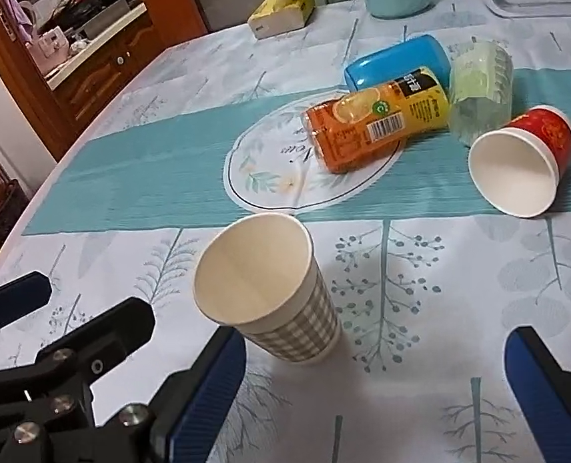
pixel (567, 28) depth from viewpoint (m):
0.419
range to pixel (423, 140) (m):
0.363
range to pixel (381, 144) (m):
0.351
